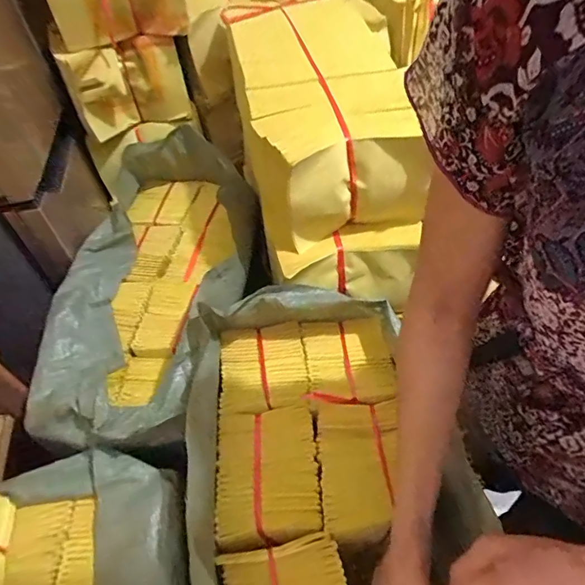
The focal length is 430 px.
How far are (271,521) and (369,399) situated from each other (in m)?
0.184

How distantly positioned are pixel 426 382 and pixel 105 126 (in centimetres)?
83.2

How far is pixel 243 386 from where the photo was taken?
583mm

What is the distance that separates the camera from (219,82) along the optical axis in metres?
0.914

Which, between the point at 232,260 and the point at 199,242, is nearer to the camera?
the point at 232,260

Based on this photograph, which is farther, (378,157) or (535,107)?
(378,157)

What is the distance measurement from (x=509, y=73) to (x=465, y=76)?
24 millimetres

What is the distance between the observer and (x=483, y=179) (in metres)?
0.265

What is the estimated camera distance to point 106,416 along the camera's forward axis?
1.702ft

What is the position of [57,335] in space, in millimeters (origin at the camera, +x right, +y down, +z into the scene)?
(-340, 62, 630)

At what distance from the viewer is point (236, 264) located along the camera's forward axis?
2.111 feet

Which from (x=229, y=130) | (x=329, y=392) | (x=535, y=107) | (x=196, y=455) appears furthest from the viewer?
(x=229, y=130)

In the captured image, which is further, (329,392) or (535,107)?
(329,392)

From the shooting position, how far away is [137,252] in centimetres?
77.6

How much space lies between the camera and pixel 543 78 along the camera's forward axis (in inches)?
7.54

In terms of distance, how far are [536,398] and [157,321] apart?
1.699 ft

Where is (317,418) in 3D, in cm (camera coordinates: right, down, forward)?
(3.1, 15.7, 54.0)

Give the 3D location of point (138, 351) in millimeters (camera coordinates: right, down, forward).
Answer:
(-226, 86, 636)

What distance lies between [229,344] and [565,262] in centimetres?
47.2

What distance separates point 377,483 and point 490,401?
16.7 cm

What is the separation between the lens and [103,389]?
0.556 m

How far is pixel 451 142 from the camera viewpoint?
0.264 m

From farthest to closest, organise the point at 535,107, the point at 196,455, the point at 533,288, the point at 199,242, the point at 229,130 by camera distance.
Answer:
the point at 229,130, the point at 199,242, the point at 196,455, the point at 533,288, the point at 535,107
